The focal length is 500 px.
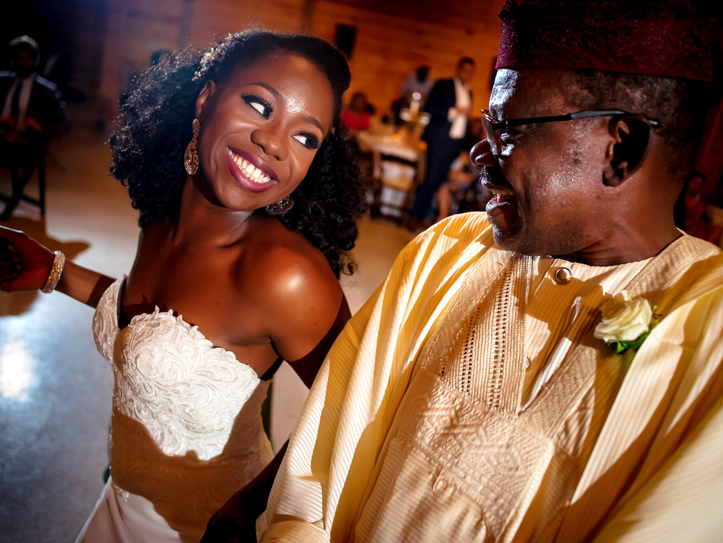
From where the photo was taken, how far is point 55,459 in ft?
8.55

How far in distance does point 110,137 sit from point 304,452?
157 cm

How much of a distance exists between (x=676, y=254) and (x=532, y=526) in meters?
0.56

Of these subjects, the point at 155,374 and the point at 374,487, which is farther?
the point at 155,374

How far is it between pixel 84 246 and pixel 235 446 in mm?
4477

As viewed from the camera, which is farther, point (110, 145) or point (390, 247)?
point (390, 247)

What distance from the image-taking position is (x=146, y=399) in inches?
59.8

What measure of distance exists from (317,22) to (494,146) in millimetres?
12299

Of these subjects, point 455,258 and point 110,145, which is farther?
point 110,145

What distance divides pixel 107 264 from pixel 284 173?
4.14m

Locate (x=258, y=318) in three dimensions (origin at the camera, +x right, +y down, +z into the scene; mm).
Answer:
(-300, 136, 1455)

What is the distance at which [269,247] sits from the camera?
1496 millimetres

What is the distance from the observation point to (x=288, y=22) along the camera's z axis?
38.6 feet

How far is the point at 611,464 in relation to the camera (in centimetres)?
84

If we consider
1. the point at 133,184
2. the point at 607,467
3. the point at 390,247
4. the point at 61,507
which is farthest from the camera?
the point at 390,247

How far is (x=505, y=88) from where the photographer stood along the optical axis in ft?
3.33

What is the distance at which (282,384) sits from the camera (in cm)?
371

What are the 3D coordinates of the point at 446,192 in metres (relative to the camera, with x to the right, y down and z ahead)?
(1.33, -1.24, 7.95)

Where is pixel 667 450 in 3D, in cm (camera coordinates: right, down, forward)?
(48, 28, 80)

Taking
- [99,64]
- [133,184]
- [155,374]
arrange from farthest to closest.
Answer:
[99,64] > [133,184] > [155,374]

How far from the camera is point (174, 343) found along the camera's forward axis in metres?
1.46

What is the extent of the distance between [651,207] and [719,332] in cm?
27

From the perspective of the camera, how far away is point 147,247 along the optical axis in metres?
1.82
